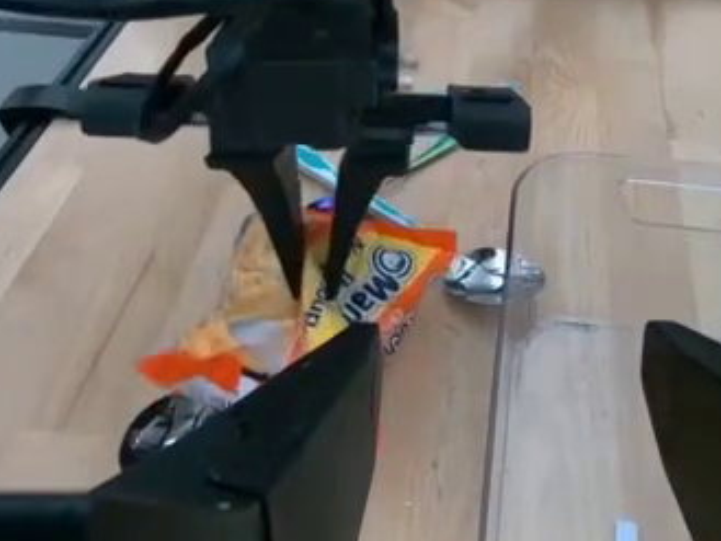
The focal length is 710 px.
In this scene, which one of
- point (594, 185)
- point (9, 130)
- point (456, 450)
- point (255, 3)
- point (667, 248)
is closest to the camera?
point (255, 3)

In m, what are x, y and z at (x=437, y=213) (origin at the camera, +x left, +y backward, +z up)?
(-0.047, -0.426, 0.035)

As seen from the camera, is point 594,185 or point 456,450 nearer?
point 456,450

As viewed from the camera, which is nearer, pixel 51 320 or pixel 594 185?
pixel 51 320

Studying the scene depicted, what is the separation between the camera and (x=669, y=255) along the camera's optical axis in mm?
394

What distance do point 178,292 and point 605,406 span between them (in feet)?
0.765

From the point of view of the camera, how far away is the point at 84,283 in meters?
0.410

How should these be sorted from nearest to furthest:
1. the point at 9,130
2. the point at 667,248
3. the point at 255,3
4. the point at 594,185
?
the point at 255,3
the point at 667,248
the point at 594,185
the point at 9,130

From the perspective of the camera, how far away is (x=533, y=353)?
0.360 m

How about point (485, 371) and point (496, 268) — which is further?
point (496, 268)

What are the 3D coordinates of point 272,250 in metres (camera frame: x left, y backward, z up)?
(0.040, -0.336, 0.010)

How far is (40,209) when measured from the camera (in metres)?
0.450

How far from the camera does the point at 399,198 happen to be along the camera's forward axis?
0.436m

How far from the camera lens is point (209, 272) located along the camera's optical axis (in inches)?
16.08

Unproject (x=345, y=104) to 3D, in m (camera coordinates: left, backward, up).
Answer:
(0.005, -0.239, 0.057)

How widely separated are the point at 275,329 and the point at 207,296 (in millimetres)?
94

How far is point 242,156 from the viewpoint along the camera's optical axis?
28.9cm

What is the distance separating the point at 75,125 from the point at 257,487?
48.9cm

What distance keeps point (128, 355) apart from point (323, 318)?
0.122 m

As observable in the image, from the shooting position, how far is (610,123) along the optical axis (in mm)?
469

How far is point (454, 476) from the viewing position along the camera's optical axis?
323 mm

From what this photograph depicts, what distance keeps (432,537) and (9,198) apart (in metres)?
0.328

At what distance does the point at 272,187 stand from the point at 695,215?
0.874ft
